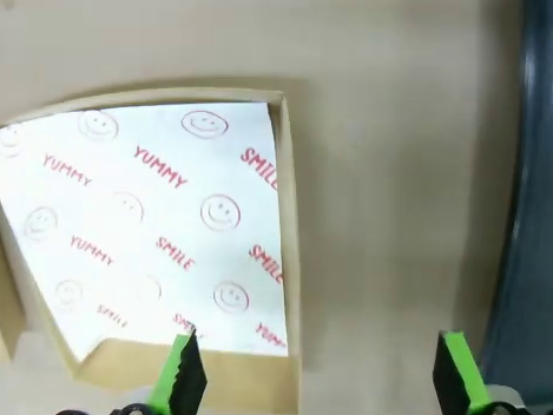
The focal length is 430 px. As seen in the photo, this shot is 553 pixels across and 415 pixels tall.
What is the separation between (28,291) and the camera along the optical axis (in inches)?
9.04

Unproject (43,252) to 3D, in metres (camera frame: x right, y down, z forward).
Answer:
(-0.112, 0.020, 0.183)

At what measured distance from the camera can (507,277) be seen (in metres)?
0.164

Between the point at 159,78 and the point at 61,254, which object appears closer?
the point at 159,78

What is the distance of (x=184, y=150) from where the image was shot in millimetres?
172

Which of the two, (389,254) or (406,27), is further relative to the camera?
(389,254)

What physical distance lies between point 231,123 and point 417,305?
0.115m

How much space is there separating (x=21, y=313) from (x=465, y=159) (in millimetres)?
269

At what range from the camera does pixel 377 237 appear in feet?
0.576

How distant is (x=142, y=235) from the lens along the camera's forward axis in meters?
0.196

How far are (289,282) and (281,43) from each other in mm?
104

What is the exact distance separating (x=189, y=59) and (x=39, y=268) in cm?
12.0

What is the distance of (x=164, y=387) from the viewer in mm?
106

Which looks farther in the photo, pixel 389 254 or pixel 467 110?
pixel 389 254

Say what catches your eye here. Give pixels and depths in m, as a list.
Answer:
- empty box (145,204): 0.188 m
- desk (403,51): 0.147 m

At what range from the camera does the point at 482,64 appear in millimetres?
142

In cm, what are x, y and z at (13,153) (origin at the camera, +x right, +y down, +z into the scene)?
(-11.4, -2.4, 16.0)

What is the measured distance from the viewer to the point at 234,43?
15.8cm
